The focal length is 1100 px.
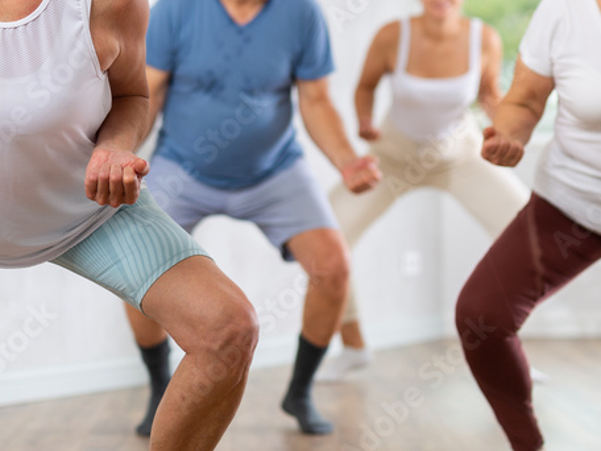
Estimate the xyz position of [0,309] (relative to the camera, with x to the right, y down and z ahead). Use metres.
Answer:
(-1.02, 0.28, 3.77)

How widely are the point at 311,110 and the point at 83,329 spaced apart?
1.41m

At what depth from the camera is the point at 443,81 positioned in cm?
394

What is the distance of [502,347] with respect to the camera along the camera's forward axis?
2318 mm

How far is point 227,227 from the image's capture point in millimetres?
4426

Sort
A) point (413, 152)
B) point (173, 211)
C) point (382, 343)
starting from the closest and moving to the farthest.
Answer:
point (173, 211) < point (413, 152) < point (382, 343)

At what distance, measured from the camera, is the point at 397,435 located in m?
3.20

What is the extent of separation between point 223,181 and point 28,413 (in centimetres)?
113

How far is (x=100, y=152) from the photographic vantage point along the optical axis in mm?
1678

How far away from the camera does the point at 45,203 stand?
1771 mm

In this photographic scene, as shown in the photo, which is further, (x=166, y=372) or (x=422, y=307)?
(x=422, y=307)

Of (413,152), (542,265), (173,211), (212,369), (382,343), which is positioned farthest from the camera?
(382,343)

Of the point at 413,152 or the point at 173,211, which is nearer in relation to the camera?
the point at 173,211

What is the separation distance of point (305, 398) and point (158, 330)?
21.0 inches

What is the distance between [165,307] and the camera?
1735mm

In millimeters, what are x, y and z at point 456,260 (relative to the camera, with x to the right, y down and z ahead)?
(764, 170, 5382)

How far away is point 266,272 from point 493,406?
227 cm

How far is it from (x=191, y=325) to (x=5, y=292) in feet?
7.30

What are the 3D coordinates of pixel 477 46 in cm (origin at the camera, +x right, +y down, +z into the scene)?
(65, -66, 401)

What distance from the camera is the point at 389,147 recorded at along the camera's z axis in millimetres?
3965

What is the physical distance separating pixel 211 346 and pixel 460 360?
123 inches

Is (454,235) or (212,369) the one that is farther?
(454,235)

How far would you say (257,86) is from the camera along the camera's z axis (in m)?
2.98
